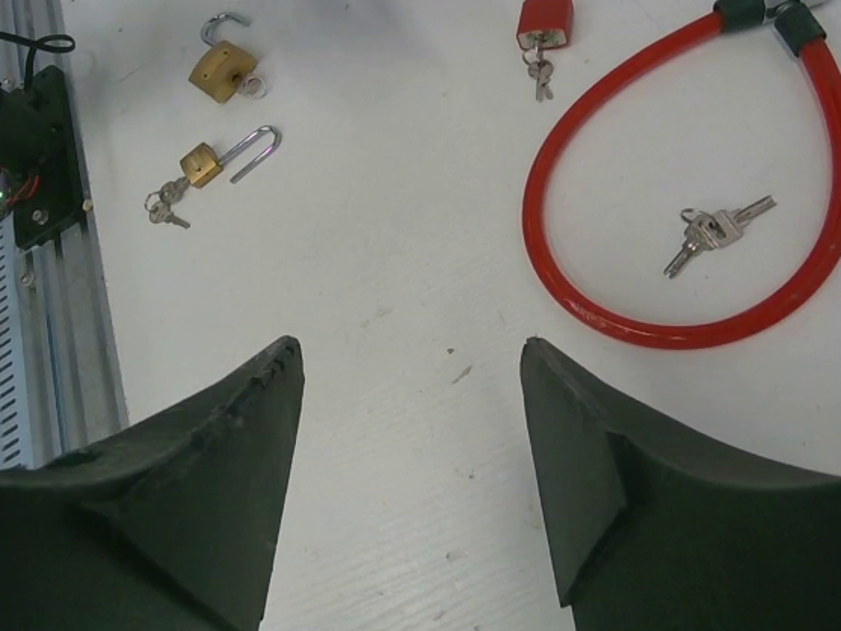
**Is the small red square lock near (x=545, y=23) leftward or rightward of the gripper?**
Right.

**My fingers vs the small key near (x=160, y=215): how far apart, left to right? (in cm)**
21 centimeters to the left.

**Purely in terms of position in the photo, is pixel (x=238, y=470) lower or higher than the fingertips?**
Lower.

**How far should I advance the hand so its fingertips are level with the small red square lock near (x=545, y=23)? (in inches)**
12 inches.

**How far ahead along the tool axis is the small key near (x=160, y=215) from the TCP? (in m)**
0.26 meters.

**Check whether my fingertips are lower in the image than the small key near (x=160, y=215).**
Yes.

